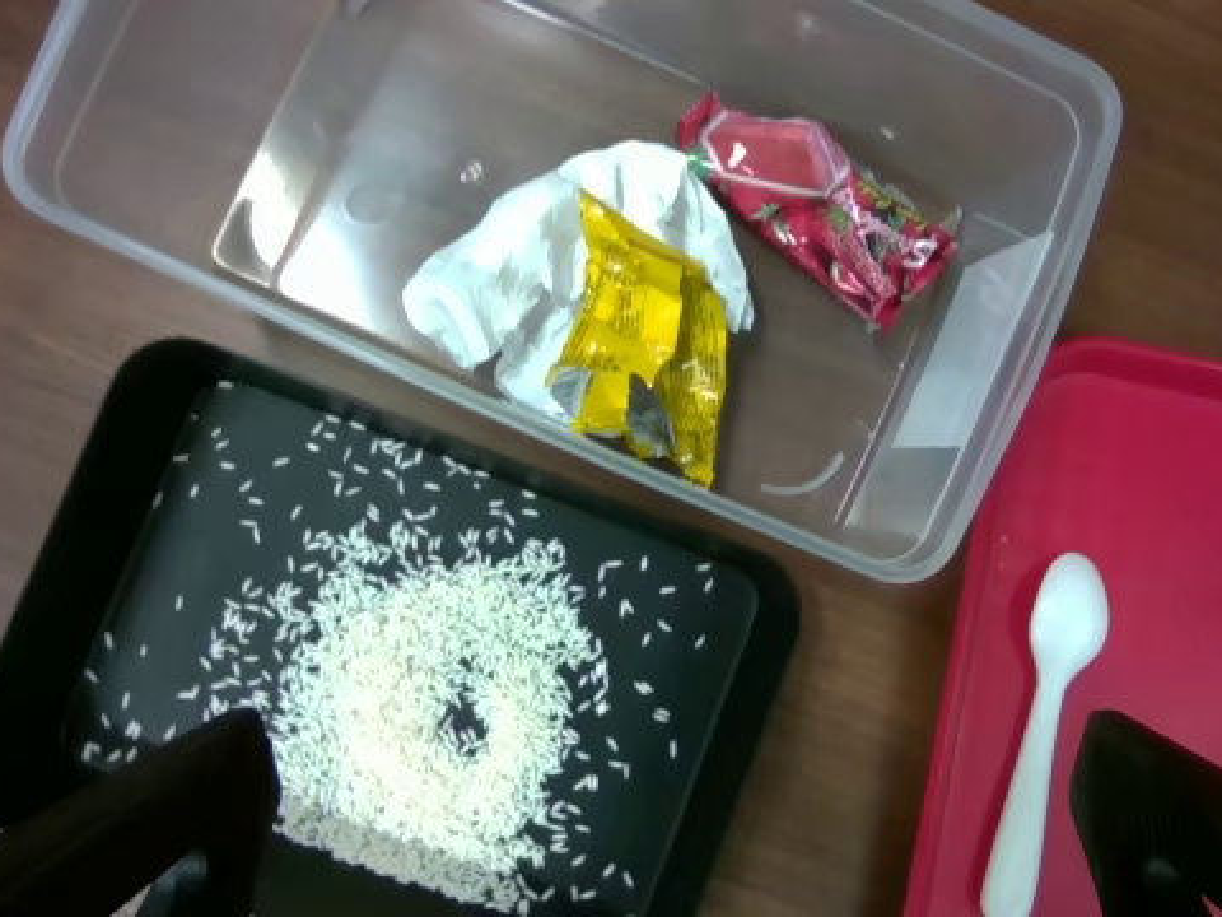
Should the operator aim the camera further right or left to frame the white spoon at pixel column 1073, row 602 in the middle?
Right.

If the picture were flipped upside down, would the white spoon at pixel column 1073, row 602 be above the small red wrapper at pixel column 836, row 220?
Yes.

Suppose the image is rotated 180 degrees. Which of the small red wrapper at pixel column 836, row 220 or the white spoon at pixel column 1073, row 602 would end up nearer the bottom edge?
The small red wrapper.

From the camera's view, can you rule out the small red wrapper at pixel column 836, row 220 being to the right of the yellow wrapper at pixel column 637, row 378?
No.

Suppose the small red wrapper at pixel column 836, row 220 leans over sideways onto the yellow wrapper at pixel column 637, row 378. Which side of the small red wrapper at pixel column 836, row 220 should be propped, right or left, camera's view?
Left.

